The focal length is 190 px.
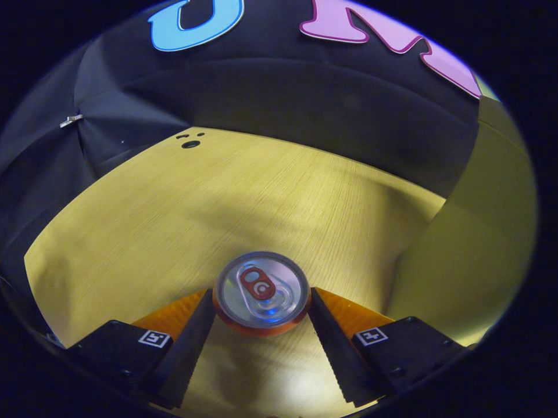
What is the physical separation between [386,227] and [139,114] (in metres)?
0.835

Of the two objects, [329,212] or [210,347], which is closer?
[210,347]

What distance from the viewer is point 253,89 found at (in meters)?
0.346

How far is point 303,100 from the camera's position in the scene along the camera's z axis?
0.336 m

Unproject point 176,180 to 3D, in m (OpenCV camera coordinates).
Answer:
(-0.210, -0.068, 0.343)

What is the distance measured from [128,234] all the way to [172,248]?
102mm

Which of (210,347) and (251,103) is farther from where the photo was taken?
(251,103)

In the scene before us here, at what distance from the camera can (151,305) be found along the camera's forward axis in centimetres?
16.1

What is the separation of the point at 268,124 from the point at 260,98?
0.300 ft

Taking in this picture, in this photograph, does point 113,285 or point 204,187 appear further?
point 204,187

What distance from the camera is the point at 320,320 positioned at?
103 millimetres

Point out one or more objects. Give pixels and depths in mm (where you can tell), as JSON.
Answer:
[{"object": "bin", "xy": [474, 232]}, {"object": "pop can", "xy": [260, 292], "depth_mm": 92}]

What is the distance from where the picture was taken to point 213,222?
26.8 cm

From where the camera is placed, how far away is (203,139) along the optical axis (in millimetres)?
497

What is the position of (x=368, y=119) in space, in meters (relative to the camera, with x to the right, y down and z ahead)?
(0.188, -0.206, 0.311)

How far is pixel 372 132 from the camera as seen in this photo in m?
0.333

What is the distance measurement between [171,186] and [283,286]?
1.099 ft

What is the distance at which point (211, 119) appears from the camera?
510 millimetres
